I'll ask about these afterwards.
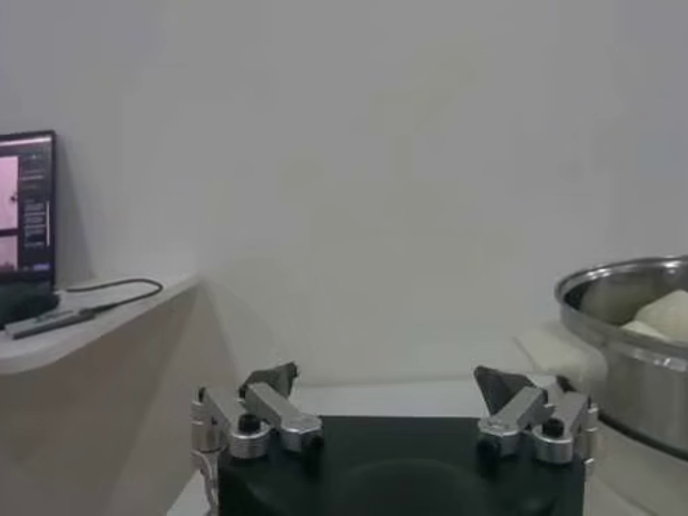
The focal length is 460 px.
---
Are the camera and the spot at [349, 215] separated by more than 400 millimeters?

Yep.

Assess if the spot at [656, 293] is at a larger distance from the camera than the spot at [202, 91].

Nope.

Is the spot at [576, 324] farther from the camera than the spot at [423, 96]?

Nope.

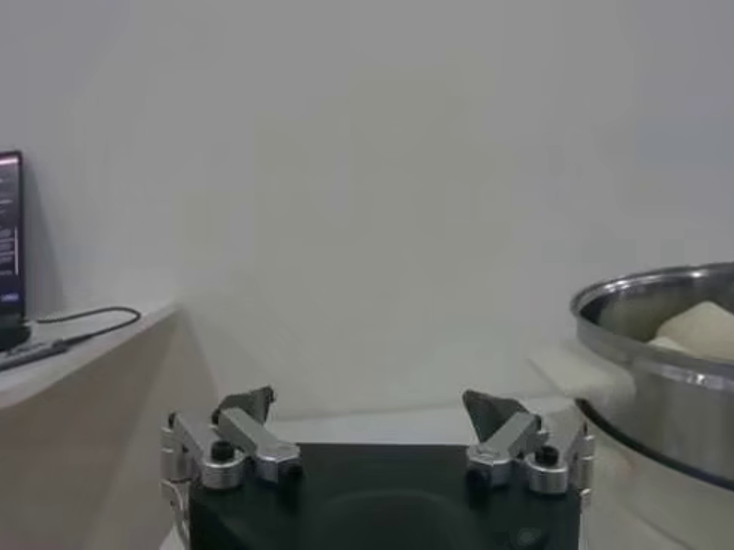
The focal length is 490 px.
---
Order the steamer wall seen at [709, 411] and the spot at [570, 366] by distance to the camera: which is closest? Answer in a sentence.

The steamer wall seen at [709, 411] is nearer.

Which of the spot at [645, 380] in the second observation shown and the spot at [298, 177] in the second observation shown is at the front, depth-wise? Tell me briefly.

the spot at [645, 380] in the second observation shown

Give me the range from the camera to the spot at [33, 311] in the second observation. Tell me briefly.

Around 732 millimeters.

